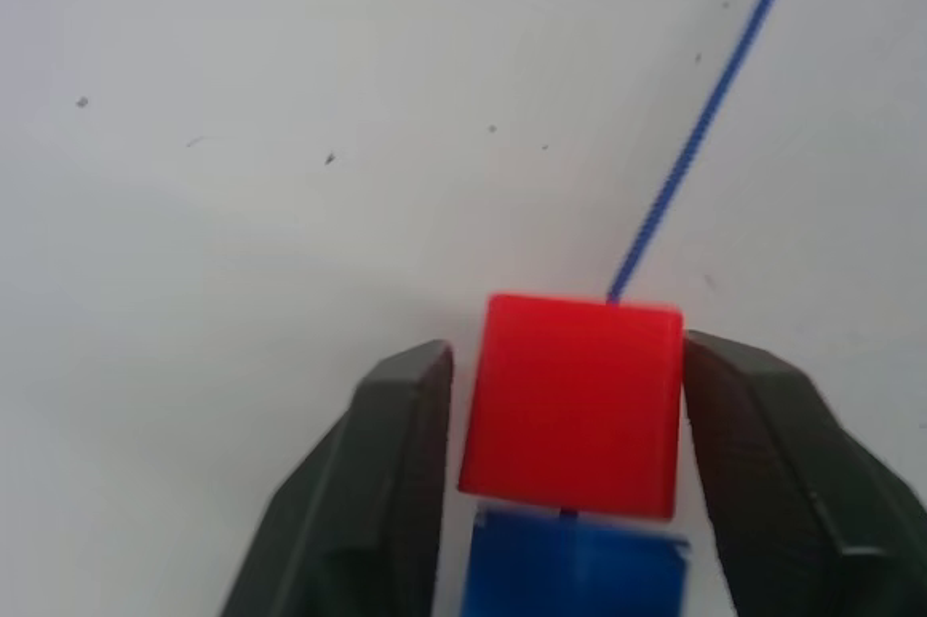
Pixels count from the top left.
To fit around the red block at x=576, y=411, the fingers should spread 2.8 cm.
